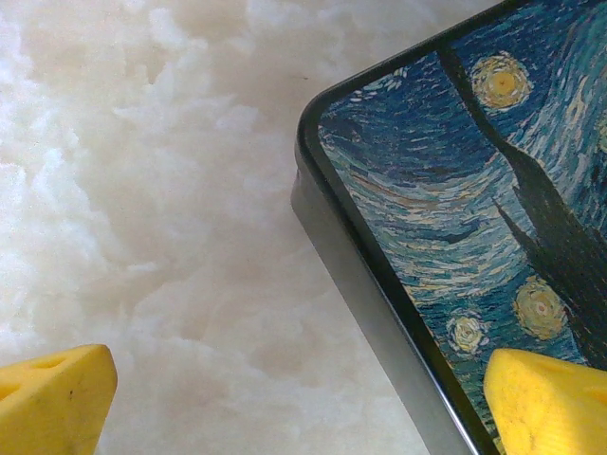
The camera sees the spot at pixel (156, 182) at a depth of 180 millimetres.
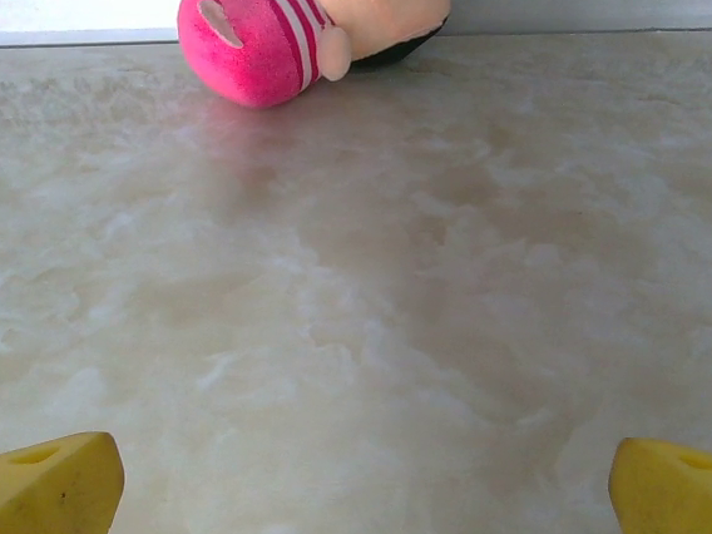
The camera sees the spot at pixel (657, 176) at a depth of 273 millimetres.
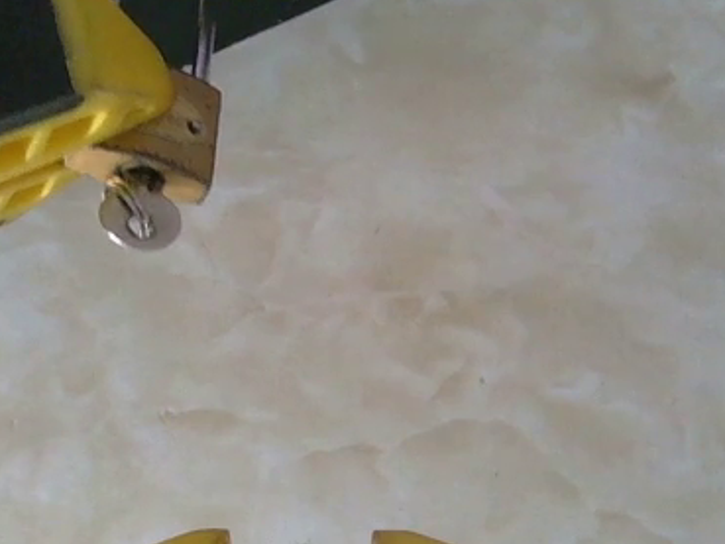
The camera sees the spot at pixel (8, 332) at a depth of 213 millimetres.
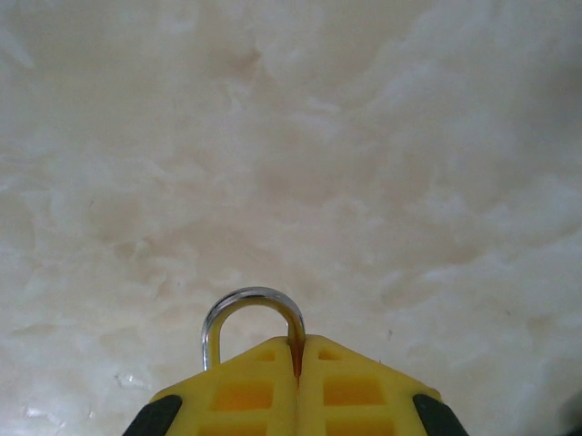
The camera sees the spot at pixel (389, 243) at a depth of 150 millimetres.
